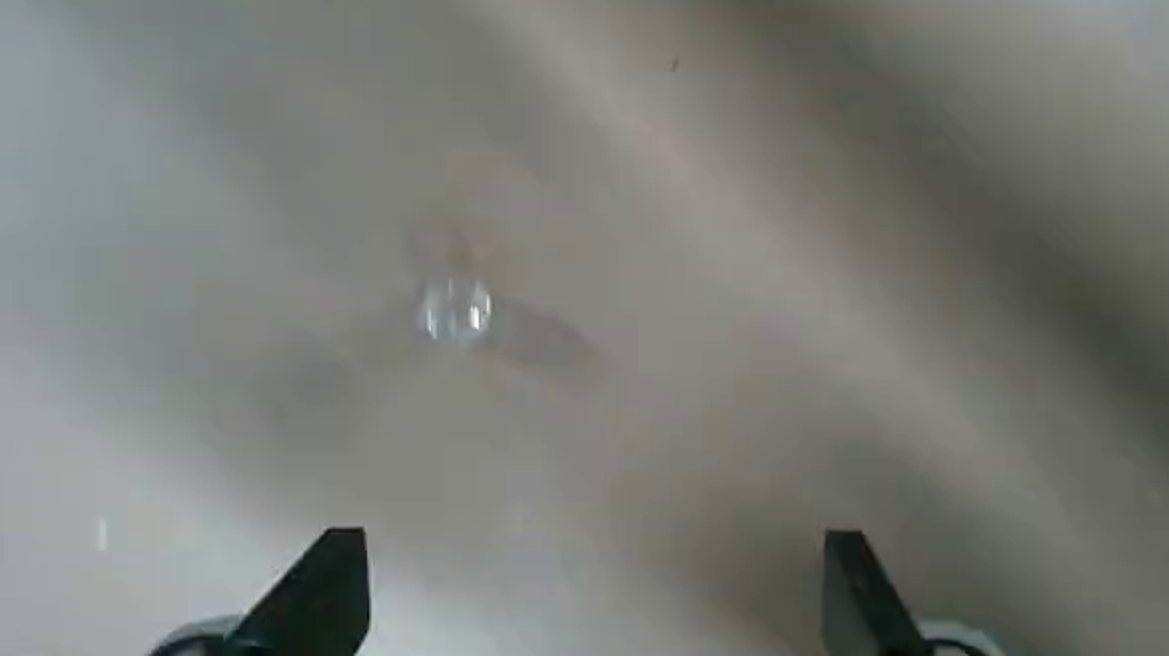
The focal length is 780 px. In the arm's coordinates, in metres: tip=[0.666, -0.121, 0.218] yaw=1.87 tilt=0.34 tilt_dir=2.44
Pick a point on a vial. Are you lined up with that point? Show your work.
Vial: pixel (453, 314)
Going straight down, the gripper lands at: (502, 420)
Error right in the picture ≈ -0.023 m
Error up in the picture ≈ 0.050 m
Picture right, in the arm's axes = (cos(yaw), sin(yaw)) = (cos(1.87), sin(1.87)) = (-0.295, 0.956)
Picture up, in the arm's axes = (-sin(yaw), cos(yaw)) = (-0.956, -0.295)
Move = error right × picture right + error up × picture up = -0.023 × (-0.295, 0.956) + 0.050 × (-0.956, -0.295) = (-0.041, -0.037) m
Target = tip + move = (0.666, -0.121) + (-0.041, -0.037) = (0.625, -0.158) m
Length of the move = √((-0.041)² + (-0.037)²) = 0.055 m
Lined up (within 0.02 m)? 0.055 ≥ 0.02, so no
